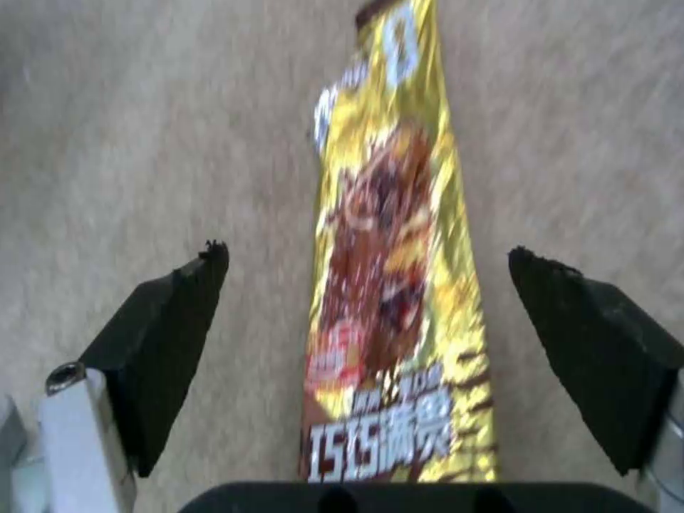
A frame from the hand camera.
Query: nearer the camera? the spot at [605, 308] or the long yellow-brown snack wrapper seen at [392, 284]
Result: The spot at [605, 308].
